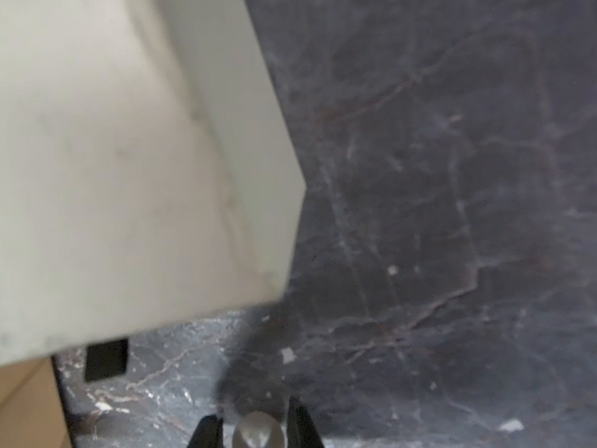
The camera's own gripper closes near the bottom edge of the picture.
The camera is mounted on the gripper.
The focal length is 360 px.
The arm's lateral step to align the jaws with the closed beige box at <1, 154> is 1.1 inches to the left.
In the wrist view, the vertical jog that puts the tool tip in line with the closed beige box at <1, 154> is 3.1 inches up.
